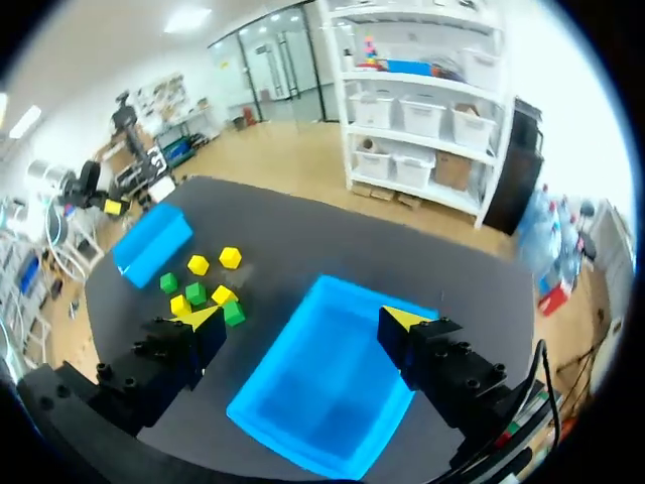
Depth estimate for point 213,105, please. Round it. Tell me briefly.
358 centimeters or so.

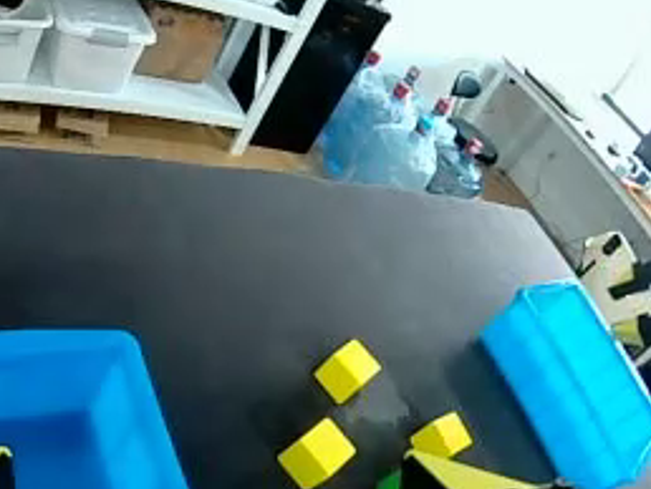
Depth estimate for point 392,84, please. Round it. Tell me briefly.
221 centimeters or so.

